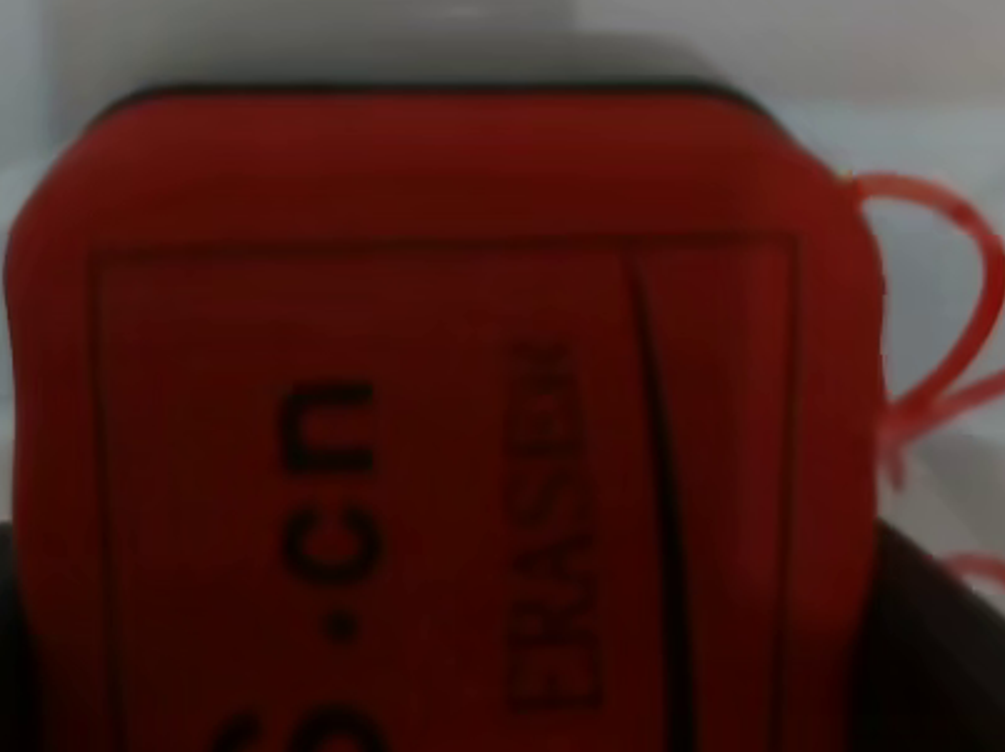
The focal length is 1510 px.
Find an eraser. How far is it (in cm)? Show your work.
Location: (448, 398)
Opposite edges: (16, 440), (878, 440)
Apparent size = 878 - 16 = 862 px
Physical size: about 5.1 cm
Distance = focal length * physical size / apparent size = 1510 * 5.1 / 862 = 8.9 cm
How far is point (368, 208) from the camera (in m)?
0.089
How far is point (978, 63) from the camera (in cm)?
10.5
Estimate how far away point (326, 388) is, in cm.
8.9
